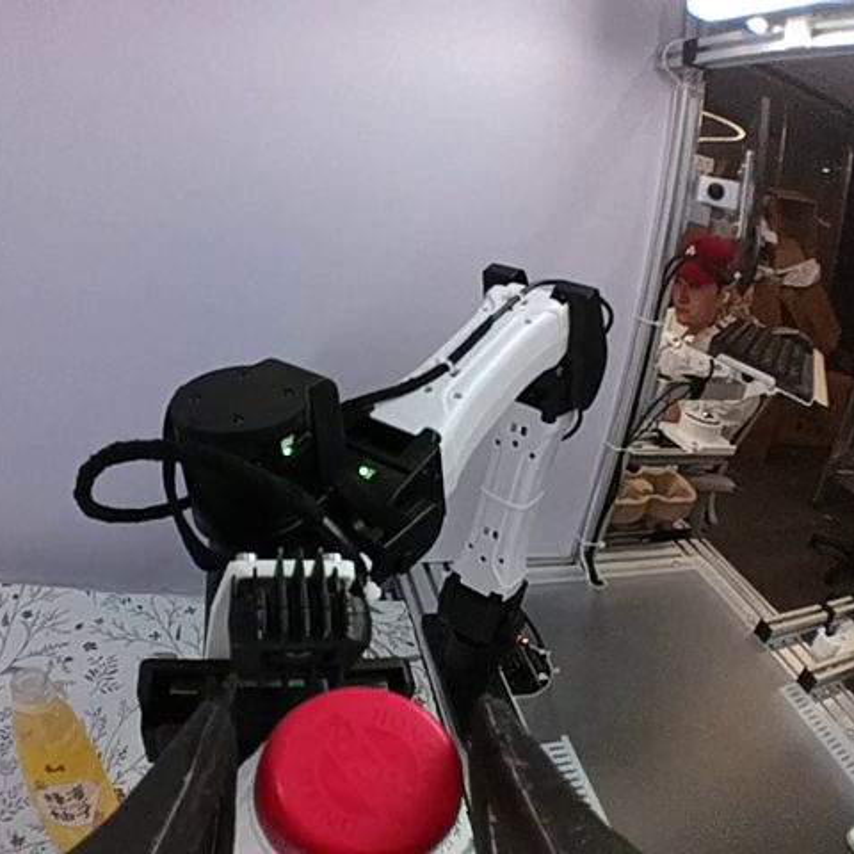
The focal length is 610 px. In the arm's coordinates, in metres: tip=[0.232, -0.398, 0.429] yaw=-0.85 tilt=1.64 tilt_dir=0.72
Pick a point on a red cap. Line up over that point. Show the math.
Red cap: at (360, 769)
Where the gripper would land: (353, 726)
Offset right in the picture ≈ 0.000 m
Offset up in the picture ≈ -0.014 m
Picture right, in the arm's axes = (cos(yaw), sin(yaw)) = (cos(-0.85), sin(-0.85)) = (0.660, -0.751)
Picture up, in the arm's axes = (-sin(yaw), cos(yaw)) = (0.751, 0.660)
Move = offset right · picture right + offset up · picture up = 0.000 · (0.660, -0.751) + (-0.014) · (0.751, 0.660) = (-0.011, -0.009) m
Goal = tip + move = (0.232, -0.398) + (-0.011, -0.009) = (0.221, -0.407) m
Distance to move = √((-0.011)² + (-0.009)²) = 0.014 m
Lined up before moving (within 0.02 m)? 0.014 < 0.02, so yes
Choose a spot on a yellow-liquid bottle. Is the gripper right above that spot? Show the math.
Yellow-liquid bottle: at (66, 781)
Where the gripper would land: (353, 726)
Offset right in the picture ≈ -0.171 m
Offset up in the picture ≈ 0.149 m (measured in the arm's xy plane; from this camera angle, the point appears below the landing spot)
Picture right, in the arm's axes = (cos(yaw), sin(yaw)) = (cos(-0.85), sin(-0.85)) = (0.660, -0.751)
Picture up, in the arm's axes = (-sin(yaw), cos(yaw)) = (0.751, 0.660)
Move = offset right · picture right + offset up · picture up = -0.171 · (0.660, -0.751) + 0.149 · (0.751, 0.660) = (-0.001, 0.227) m
Goal = tip + move = (0.232, -0.398) + (-0.001, 0.227) = (0.231, -0.171) m
Distance to move = √((-0.001)² + 0.227²) = 0.227 m
Lined up (within 0.02 m)? 0.227 ≥ 0.02, so no
